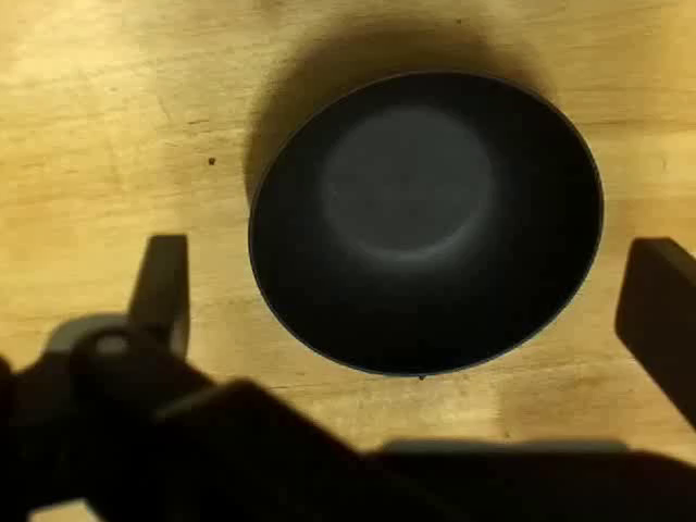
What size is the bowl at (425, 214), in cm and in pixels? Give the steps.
Real size ≈ 17.3 cm
Opposite edges: (248, 224), (603, 224)
Size in the image = 603 - 248 = 355 px
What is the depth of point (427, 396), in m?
0.516
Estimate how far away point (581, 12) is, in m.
0.396
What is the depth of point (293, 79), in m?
0.415
